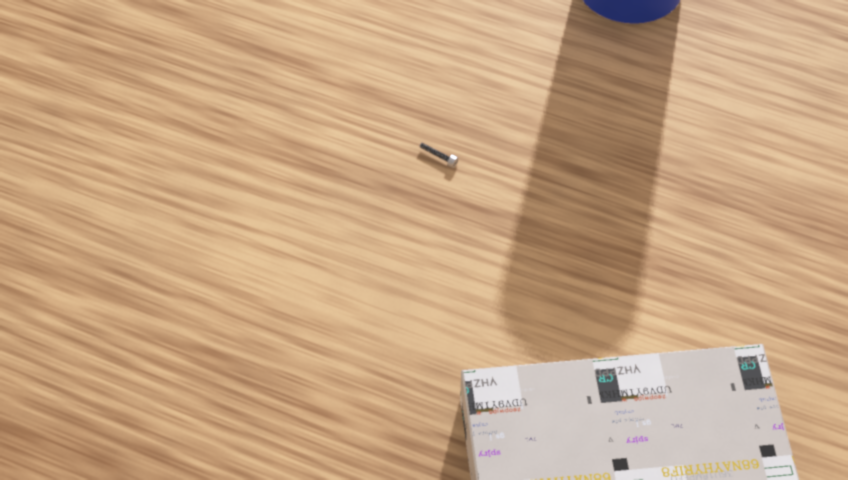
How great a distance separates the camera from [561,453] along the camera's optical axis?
25.15 inches

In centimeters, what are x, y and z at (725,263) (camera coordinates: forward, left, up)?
(72.2, -13.3, -1.0)

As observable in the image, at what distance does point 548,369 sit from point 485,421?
3.5 centimetres

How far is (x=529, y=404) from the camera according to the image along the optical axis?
652 mm

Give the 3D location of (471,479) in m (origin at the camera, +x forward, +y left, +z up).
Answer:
(0.656, -0.019, -0.096)

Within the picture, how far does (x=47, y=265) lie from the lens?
718 millimetres

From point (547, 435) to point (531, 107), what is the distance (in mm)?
190

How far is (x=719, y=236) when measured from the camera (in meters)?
0.730

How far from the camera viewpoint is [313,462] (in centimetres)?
66.3

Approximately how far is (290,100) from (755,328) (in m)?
0.241

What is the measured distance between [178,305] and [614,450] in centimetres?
19.9

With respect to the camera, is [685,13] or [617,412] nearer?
[617,412]

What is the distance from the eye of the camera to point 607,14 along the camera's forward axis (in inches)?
31.39

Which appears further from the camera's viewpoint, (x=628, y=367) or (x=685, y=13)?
(x=685, y=13)

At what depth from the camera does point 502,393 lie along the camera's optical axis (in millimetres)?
654

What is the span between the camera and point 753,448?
0.641 m

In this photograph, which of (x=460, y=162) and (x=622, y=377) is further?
(x=460, y=162)
